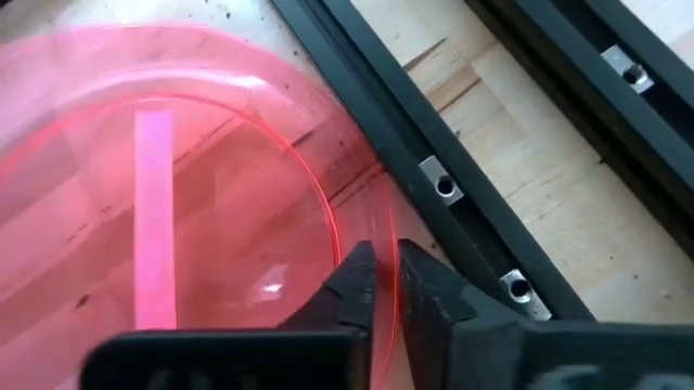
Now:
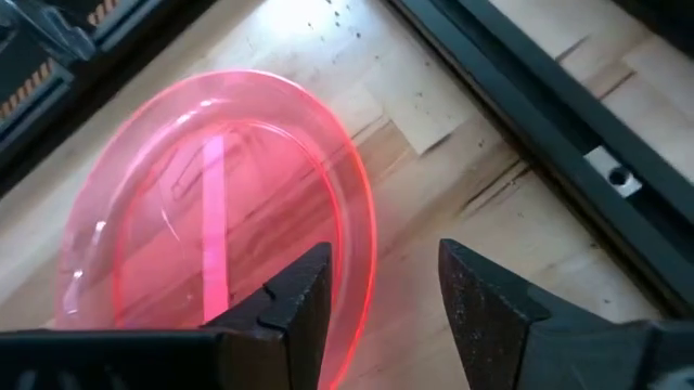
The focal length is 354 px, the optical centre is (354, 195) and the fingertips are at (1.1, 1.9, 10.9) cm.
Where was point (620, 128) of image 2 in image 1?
[451, 142]
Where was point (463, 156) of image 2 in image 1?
[324, 154]
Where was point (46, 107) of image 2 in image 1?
out of view
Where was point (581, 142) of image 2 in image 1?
[418, 151]
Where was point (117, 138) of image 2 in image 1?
out of view
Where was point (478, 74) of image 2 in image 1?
[339, 85]
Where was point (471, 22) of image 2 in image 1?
[336, 30]
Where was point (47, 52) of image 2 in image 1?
out of view
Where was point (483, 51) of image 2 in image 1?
[344, 63]
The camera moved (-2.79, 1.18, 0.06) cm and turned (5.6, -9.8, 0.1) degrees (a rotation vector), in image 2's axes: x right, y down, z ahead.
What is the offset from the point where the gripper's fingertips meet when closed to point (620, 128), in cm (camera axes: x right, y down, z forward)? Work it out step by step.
Same point in image 1: (451, 142)
Lens distortion: small
With the camera's turn undone = (451, 142) rotated by (-5.6, 9.8, -0.1) degrees = (519, 175)
Shift in x = 519 - 620 = -101 px
Pixels from centre = 519 - 354 = 165 px
Depth = (focal length · move right - pixels from centre · move ahead) / shift = (354 · (-2.79) - 165 · 0.06) / (-101) = (-987.66 - 9.9) / (-101) = -997.56 / (-101) = 9.9 cm
Right of the camera = (x - centre x) · depth / focal length = (620 - 354) · 9.9 / 354 = 7.4 cm
Down from the camera = (y - centre y) · depth / focal length = (128 - 195) · 9.9 / 354 = -1.9 cm
Offset = (right, down, depth) - fingertips = (7.4, -1.9, 9.9) - (1.1, 1.9, 10.9) = (6.3, -3.8, -1.0) cm
Between the fingers? no
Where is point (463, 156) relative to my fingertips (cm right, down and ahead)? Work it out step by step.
Same point in image 1: (324, 154)
Lens distortion: small
With the camera's turn undone = (324, 154) rotated by (-5.6, 9.8, -0.1) degrees = (385, 189)
Shift in x = 385 - 463 = -78 px
Pixels from centre = 385 - 354 = 31 px
Depth = (focal length · move right - pixels from centre · move ahead) / shift = (354 · (-2.79) - 31 · 0.06) / (-78) = (-987.66 - 1.86) / (-78) = -989.52 / (-78) = 12.7 cm
Right of the camera = (x - centre x) · depth / focal length = (463 - 354) · 12.7 / 354 = 3.9 cm
Down from the camera = (y - centre y) · depth / focal length = (156 - 195) · 12.7 / 354 = -1.4 cm
Offset = (right, down, depth) - fingertips = (3.9, -1.4, 12.7) - (1.1, 1.9, 10.9) = (2.8, -3.3, 1.8) cm
Between the fingers? no
